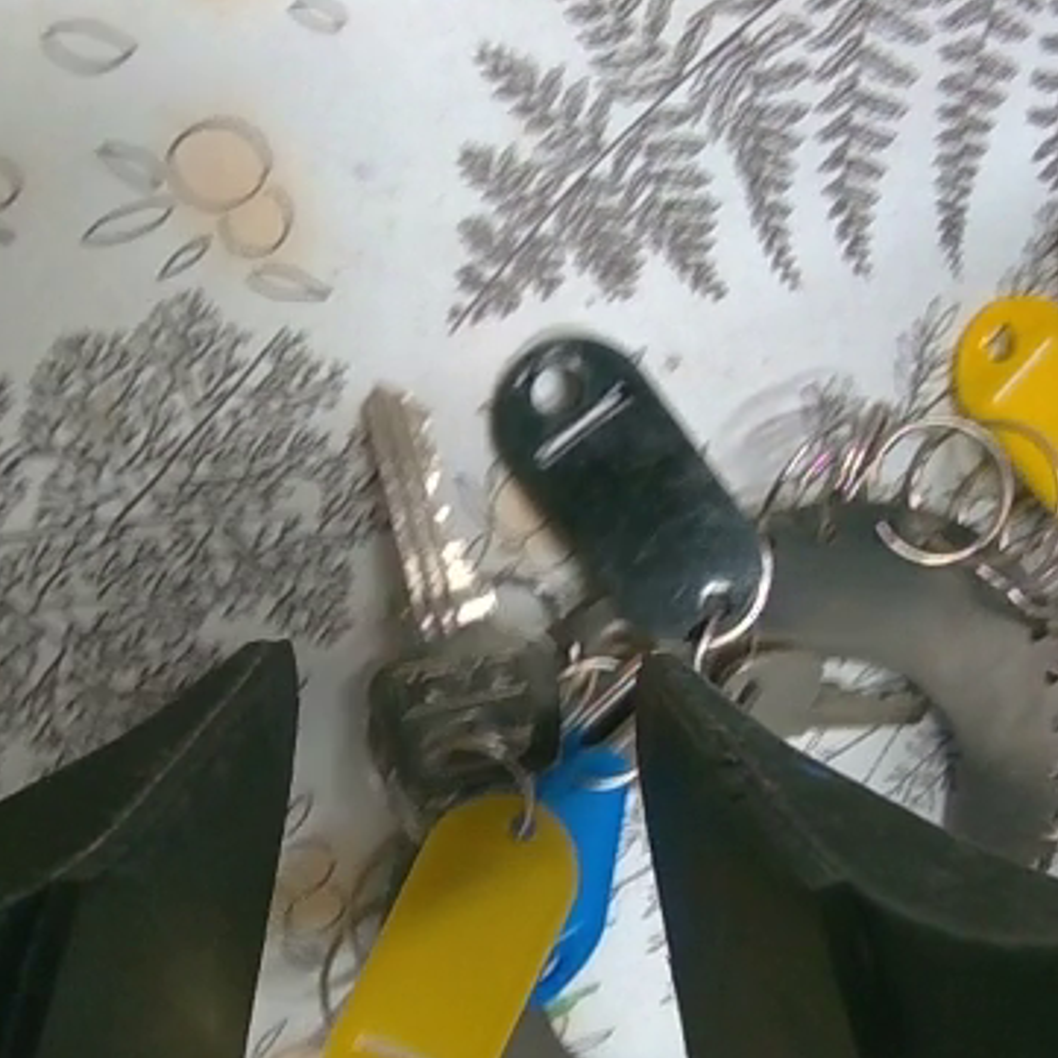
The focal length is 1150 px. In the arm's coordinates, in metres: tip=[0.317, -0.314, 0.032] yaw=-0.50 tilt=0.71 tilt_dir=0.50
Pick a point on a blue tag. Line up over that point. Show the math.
Blue tag: at (584, 789)
Where the gripper would land: (461, 674)
Offset right in the image ≈ 0.019 m
Offset up in the image ≈ -0.022 m
Image right, in the arm's axes = (cos(yaw), sin(yaw)) = (cos(-0.50), sin(-0.50)) = (0.878, -0.479)
Image up, in the arm's axes = (-sin(yaw), cos(yaw)) = (0.479, 0.878)
Move = offset right × image right + offset up × image up = 0.019 × (0.878, -0.479) + (-0.022) × (0.479, 0.878) = (0.006, -0.028) m
Target = tip + move = (0.317, -0.314) + (0.006, -0.028) = (0.323, -0.342) m
Distance to move = √(0.006² + (-0.028)²) = 0.029 m
Lined up to begin with (within 0.02 m)? 0.029 ≥ 0.02, so no
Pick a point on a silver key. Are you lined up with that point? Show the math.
Silver key: at (467, 707)
Where the gripper would land: (461, 674)
Offset right in the image ≈ 0.000 m
Offset up in the image ≈ -0.004 m
Image right, in the arm's axes = (cos(yaw), sin(yaw)) = (cos(-0.50), sin(-0.50)) = (0.878, -0.479)
Image up, in the arm's axes = (-sin(yaw), cos(yaw)) = (0.479, 0.878)
Move = offset right × image right + offset up × image up = 0.000 × (0.878, -0.479) + (-0.004) × (0.479, 0.878) = (-0.002, -0.004) m
Target = tip + move = (0.317, -0.314) + (-0.002, -0.004) = (0.315, -0.318) m
Distance to move = √((-0.002)² + (-0.004)²) = 0.004 m
Lined up (within 0.02 m)? 0.004 < 0.02, so yes
